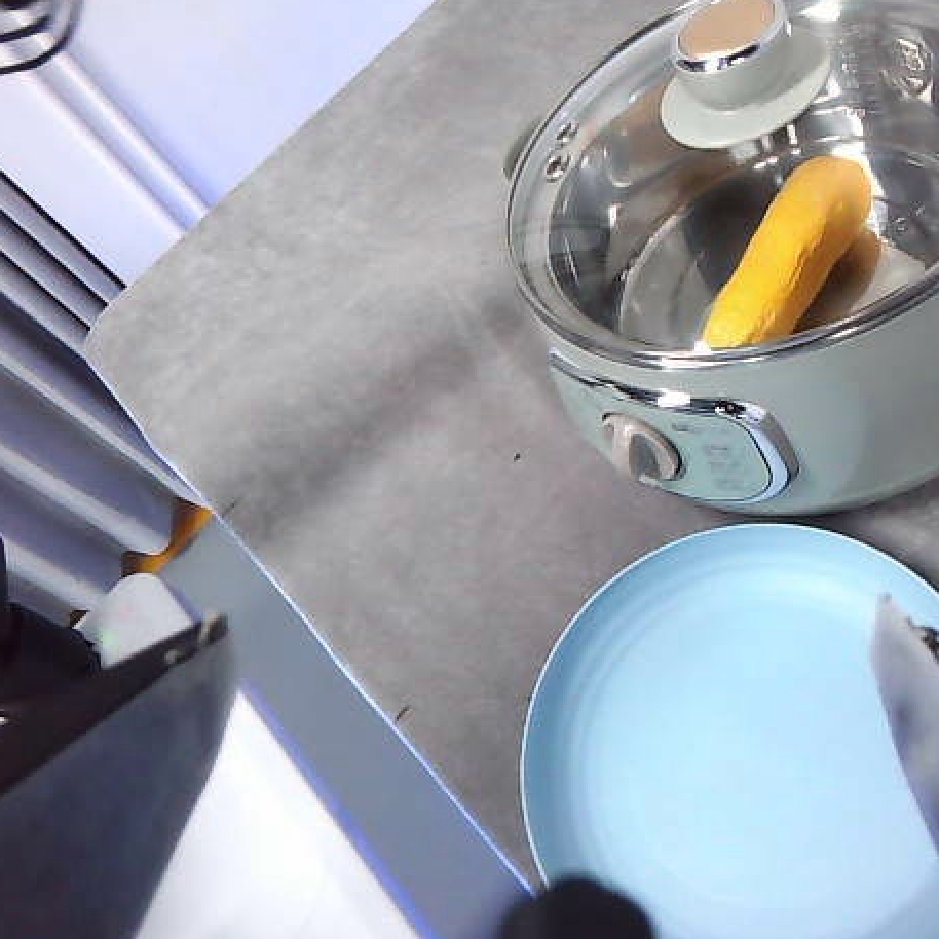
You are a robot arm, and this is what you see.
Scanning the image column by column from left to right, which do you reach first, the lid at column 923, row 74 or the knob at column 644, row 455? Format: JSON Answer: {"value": "the knob"}
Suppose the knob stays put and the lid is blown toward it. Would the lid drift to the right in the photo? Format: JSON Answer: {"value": "no"}
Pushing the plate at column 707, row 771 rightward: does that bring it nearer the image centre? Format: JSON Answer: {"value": "no"}
